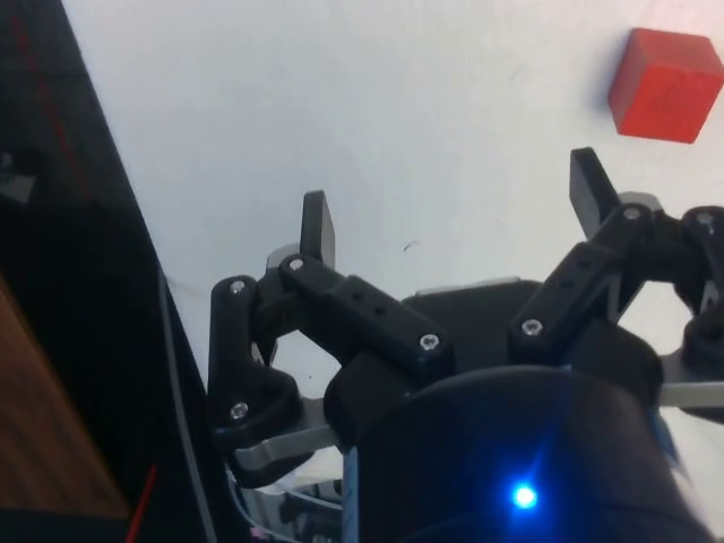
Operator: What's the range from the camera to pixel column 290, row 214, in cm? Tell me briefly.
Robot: Pixel column 290, row 214 lies at roughly 57.5 cm from the camera.
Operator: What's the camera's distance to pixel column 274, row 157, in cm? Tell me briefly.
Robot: From where the picture was taken, pixel column 274, row 157 is about 53.8 cm away.
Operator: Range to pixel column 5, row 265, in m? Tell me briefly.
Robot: Looking through the camera, pixel column 5, row 265 is about 1.590 m away.
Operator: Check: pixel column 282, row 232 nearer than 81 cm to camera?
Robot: yep
